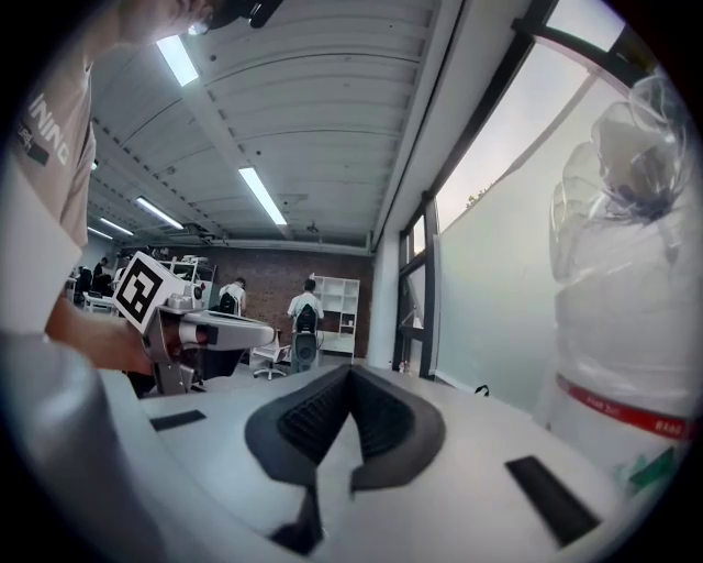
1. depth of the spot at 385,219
2.506 m
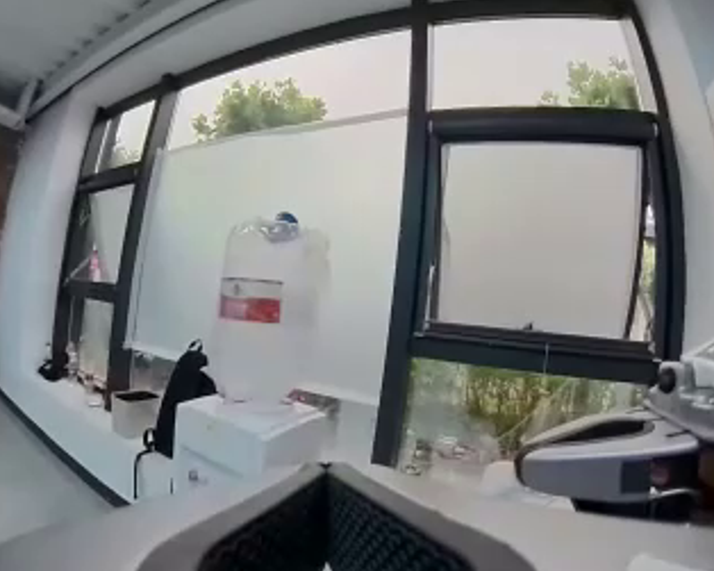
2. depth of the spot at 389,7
1.446 m
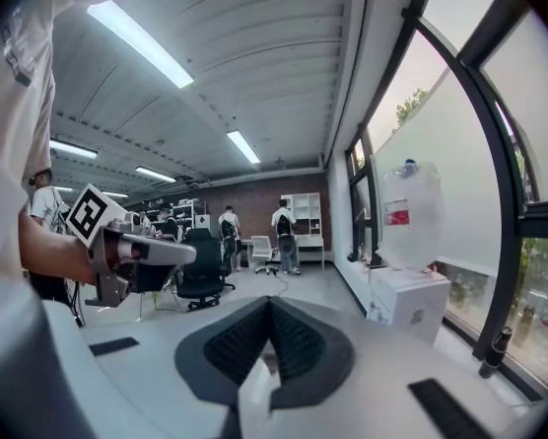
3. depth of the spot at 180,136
2.443 m
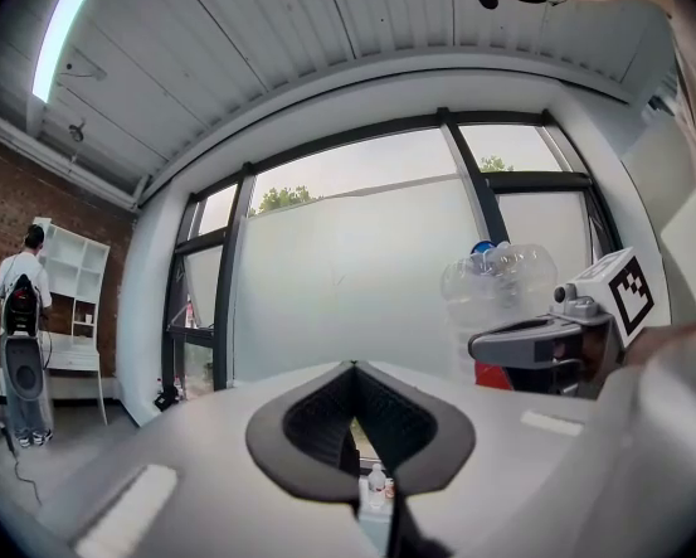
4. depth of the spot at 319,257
1.146 m
